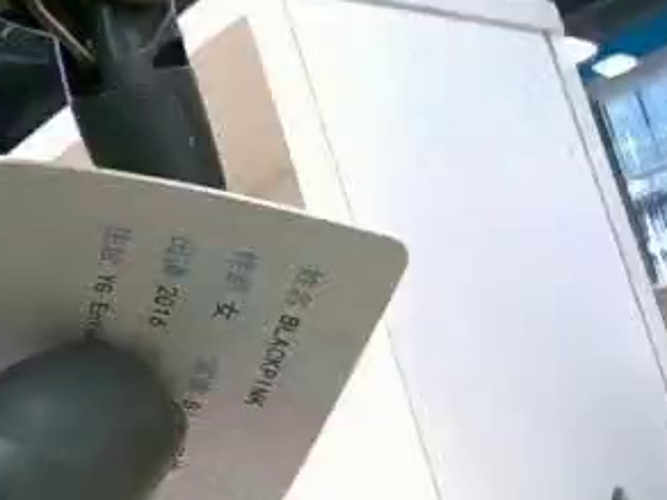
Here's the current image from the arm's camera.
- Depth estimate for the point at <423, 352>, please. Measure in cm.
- 32.0 centimeters
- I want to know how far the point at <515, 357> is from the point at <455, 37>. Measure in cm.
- 12.4 centimeters
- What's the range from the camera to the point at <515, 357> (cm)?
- 35.1 centimeters
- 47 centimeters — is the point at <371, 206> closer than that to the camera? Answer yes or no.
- yes
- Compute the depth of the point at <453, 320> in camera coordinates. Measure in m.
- 0.336 meters
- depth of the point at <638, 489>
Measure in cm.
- 37.3 centimeters
